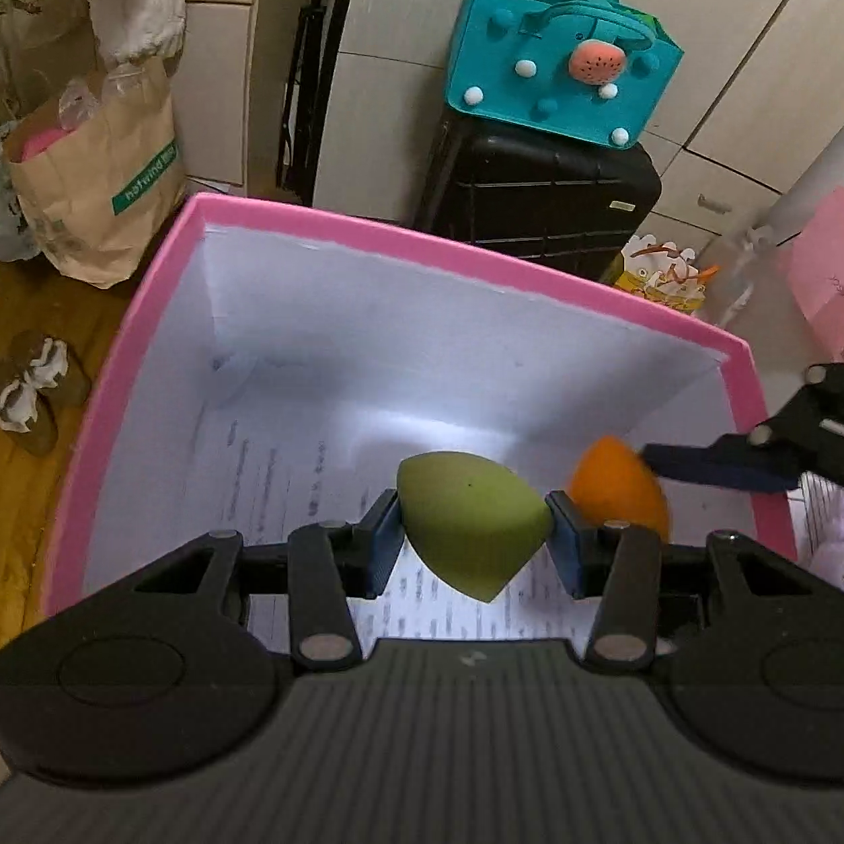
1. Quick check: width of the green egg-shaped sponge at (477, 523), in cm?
4.5 cm
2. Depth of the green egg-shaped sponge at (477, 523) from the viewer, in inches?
5.0 in
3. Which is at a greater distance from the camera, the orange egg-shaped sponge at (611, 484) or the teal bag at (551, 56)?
The teal bag
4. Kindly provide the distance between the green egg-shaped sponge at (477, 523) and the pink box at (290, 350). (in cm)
10.7 cm
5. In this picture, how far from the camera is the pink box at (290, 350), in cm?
18.9 cm
